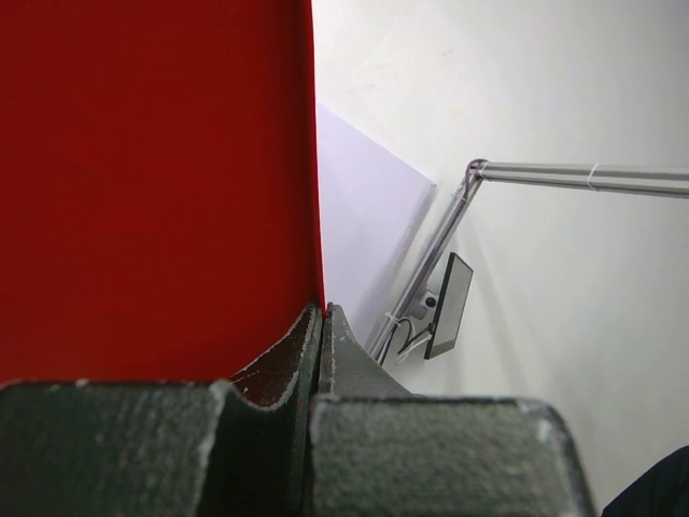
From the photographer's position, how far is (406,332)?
0.90 meters

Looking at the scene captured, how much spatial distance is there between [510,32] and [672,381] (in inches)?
62.64

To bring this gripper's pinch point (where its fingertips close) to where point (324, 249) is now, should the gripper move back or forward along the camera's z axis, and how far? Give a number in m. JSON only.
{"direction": "forward", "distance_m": 0.763}

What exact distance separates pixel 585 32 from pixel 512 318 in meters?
0.79

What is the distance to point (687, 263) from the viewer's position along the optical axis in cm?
156.5

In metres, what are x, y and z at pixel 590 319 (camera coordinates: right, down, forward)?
(0.820, 0.192, 1.384)

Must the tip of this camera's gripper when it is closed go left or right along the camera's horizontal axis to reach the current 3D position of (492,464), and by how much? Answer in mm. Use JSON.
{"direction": "right", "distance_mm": 17}

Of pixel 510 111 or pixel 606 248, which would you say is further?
pixel 606 248

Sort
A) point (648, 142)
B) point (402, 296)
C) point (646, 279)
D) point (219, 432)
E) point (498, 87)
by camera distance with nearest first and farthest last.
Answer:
point (219, 432)
point (402, 296)
point (498, 87)
point (648, 142)
point (646, 279)

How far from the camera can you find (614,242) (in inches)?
52.93

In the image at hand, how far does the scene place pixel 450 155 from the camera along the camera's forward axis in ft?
3.27

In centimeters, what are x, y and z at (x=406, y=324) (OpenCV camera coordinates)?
(13.6, 13.6, 90.7)

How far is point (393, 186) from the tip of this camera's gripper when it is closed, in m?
0.83

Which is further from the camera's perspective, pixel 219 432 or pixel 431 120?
pixel 431 120

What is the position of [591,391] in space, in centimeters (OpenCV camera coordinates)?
(88.9, 46.6, 149.2)

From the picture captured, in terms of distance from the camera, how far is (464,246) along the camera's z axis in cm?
108.6

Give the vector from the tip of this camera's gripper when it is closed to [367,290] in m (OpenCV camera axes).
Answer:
(0.063, 0.050, 0.833)

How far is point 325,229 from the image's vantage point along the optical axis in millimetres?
905

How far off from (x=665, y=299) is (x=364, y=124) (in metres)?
1.41

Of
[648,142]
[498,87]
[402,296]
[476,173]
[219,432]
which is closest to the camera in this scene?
[219,432]

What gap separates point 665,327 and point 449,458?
2.01m

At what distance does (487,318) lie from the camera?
1.18 metres

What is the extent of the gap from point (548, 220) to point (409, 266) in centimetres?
47.5

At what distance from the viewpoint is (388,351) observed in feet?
3.08

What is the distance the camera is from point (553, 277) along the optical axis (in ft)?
4.13

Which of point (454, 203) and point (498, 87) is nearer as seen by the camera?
point (454, 203)

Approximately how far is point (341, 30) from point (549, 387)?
4.056 feet
